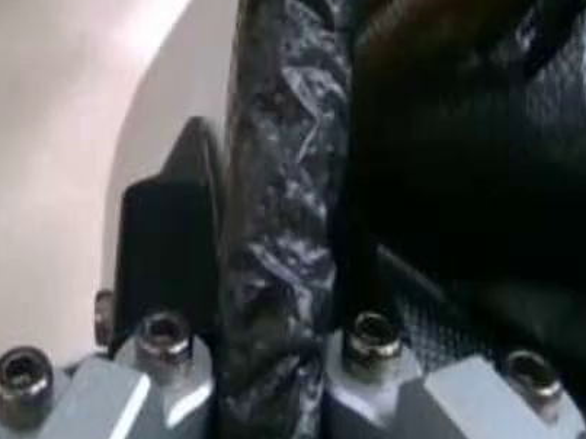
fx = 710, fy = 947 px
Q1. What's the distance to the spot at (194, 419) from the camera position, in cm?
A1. About 10.1 centimeters.

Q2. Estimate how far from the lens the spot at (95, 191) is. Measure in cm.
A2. 46.7 centimeters from the camera.

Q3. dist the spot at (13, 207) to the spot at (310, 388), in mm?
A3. 367 millimeters

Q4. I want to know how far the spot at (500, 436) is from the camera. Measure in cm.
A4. 8.5 centimeters.

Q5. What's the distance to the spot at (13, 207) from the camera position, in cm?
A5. Roughly 42.3 centimeters.

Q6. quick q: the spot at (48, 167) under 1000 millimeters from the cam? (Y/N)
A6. Y

